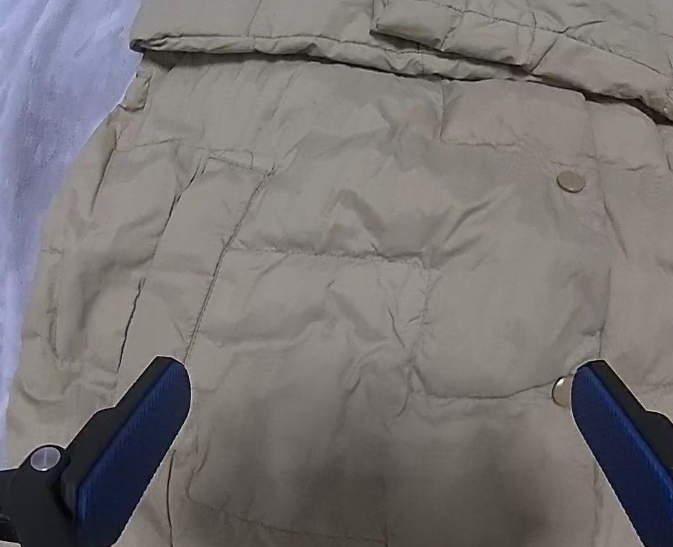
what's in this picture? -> a quilted jacket with snap buttons is laid out on a pale cloth, with the two jaws of a gripper reaching in from the bottom.
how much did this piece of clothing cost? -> i can't tell the price from the photo.
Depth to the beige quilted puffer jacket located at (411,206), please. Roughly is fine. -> 204 millimeters
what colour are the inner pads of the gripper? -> they're dark blue.
